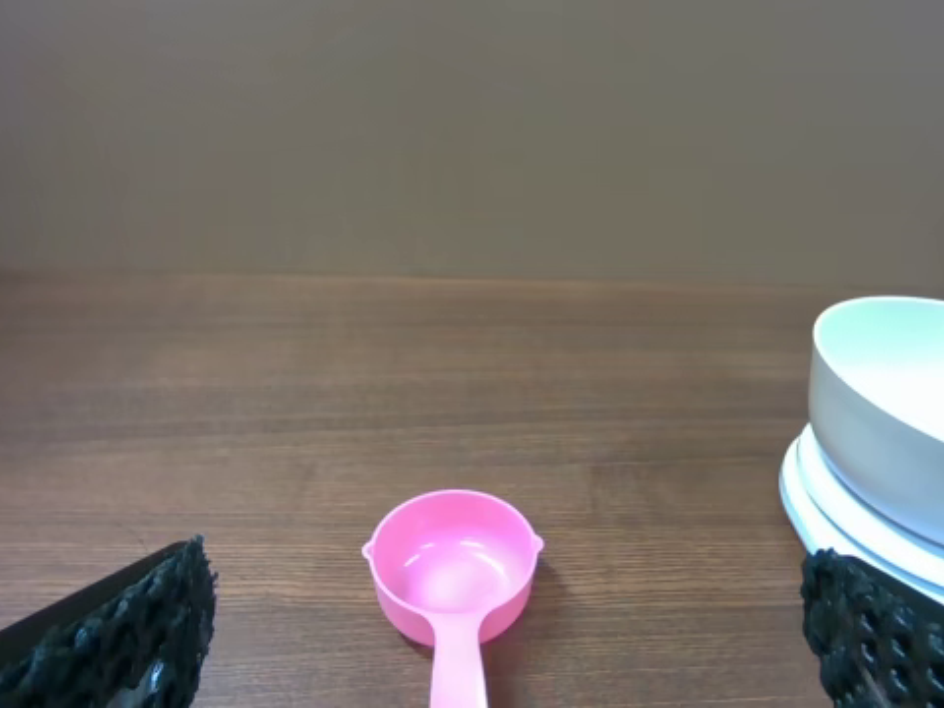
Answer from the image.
range to the pink scoop near column 451, row 549 from gripper tips ... 22 centimetres
